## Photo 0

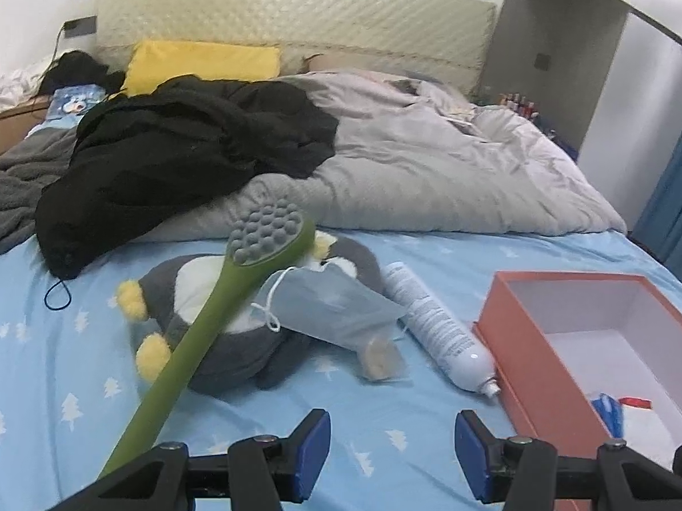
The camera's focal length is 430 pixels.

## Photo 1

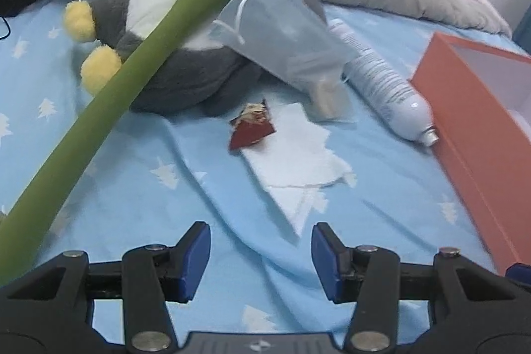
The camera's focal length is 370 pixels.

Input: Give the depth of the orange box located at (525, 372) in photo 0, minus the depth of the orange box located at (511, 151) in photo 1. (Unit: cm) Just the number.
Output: 14.3
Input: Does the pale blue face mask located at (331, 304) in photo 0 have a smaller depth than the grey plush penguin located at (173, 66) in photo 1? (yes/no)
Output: no
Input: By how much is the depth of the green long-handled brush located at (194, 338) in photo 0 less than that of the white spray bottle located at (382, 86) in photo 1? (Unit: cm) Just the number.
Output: 7.4
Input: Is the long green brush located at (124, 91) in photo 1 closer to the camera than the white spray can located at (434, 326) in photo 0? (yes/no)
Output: yes
